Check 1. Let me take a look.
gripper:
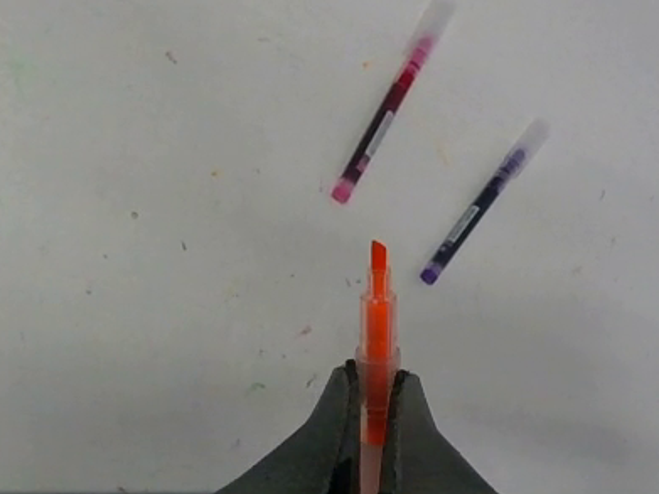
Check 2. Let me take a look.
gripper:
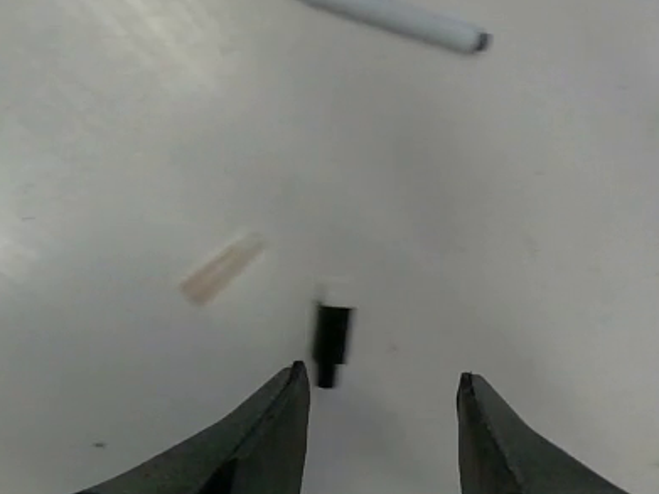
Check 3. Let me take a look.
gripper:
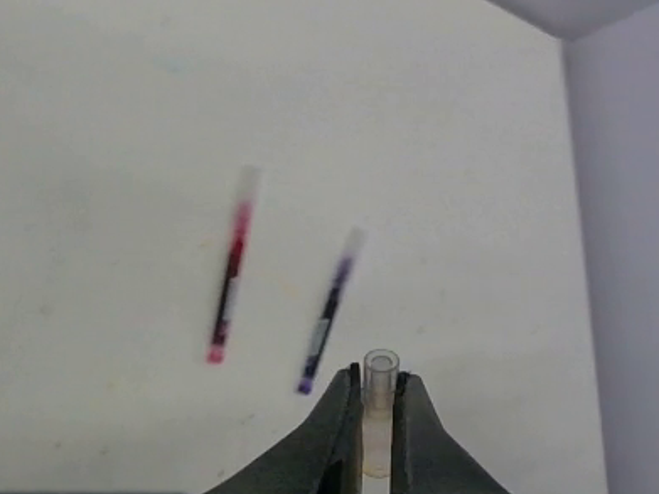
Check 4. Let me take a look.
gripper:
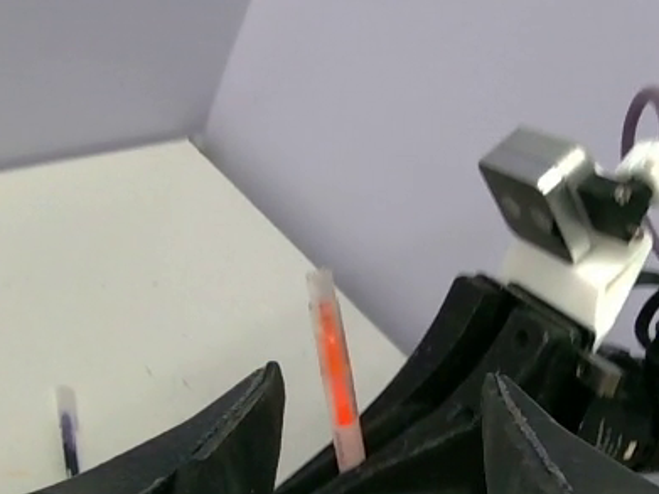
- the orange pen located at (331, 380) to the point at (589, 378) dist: 88 millimeters
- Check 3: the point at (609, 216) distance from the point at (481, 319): 279 millimeters
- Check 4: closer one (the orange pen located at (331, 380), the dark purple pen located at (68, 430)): The orange pen
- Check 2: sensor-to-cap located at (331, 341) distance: 258 millimeters
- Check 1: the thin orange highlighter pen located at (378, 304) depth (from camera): 138 millimeters
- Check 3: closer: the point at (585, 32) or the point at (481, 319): The point at (481, 319)
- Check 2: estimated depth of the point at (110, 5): 234 millimeters
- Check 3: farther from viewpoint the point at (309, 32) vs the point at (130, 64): The point at (309, 32)
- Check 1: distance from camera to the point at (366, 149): 370 millimeters
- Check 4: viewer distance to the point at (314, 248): 932 millimeters
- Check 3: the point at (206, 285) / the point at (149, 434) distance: 102 millimeters
